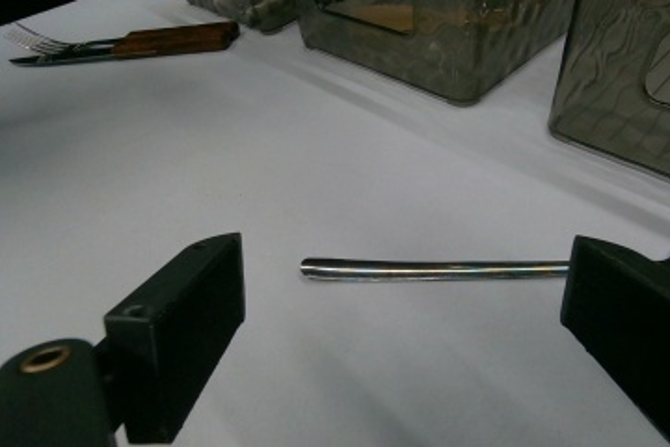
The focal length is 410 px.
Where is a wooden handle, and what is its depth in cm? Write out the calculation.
Location: (200, 38)
Endpoints: (113, 47), (237, 34)
Size in the image = √((237 − 113)² + (47 − 34)²) = 125 px
Actual size ≈ 10.3 cm
Depth = focal length × actual size / size in the image = 410 × 10.3 / 125 = 33.8 cm
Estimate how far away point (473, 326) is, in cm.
13.6
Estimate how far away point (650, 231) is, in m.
0.15
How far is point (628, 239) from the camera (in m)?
0.15
